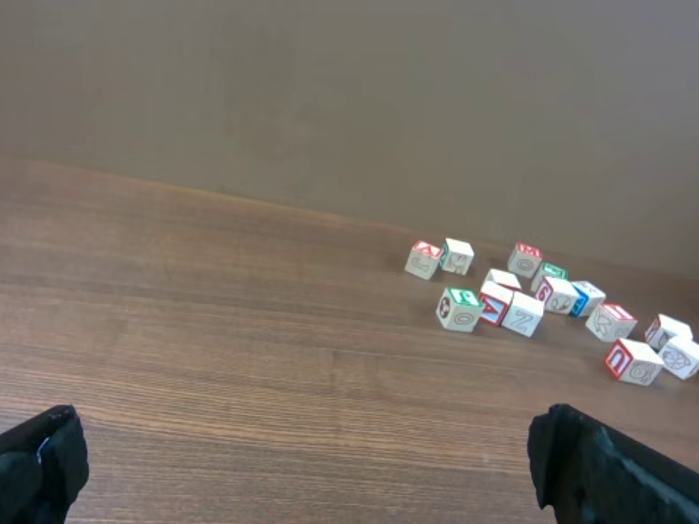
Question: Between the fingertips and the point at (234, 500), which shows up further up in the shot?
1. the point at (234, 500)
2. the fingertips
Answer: 2

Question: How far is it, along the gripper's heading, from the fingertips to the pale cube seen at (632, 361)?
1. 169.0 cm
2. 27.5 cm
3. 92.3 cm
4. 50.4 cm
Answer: 2

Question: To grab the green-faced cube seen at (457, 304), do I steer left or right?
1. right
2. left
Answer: 1

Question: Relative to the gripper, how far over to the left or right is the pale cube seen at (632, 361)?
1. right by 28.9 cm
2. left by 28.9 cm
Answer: 1

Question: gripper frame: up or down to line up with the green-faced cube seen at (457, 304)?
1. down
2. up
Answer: 1

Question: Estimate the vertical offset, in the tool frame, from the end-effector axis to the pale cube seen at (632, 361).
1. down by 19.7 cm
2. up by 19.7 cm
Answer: 1

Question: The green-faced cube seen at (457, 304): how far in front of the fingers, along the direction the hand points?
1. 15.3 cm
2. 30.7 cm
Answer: 2

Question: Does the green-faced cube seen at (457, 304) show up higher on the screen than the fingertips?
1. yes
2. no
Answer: 1

